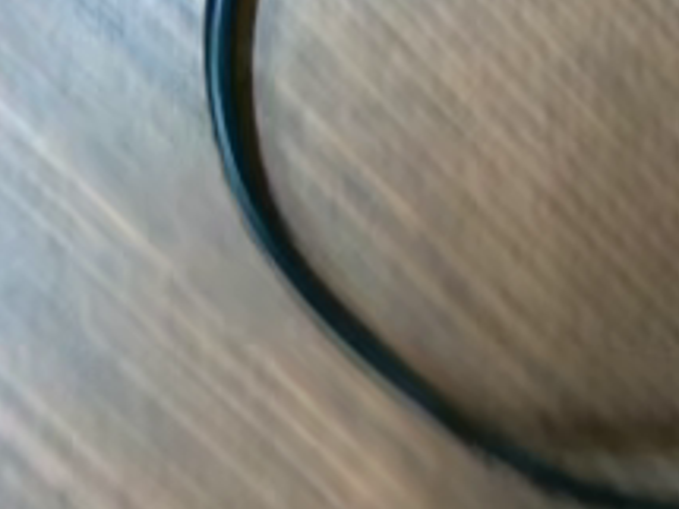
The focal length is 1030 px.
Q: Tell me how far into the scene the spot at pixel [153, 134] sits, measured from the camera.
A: Around 12.1 cm.
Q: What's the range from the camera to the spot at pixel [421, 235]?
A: Around 12.0 cm.
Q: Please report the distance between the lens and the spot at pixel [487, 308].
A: Around 12.0 cm.
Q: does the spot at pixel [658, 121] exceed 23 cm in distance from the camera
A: No.
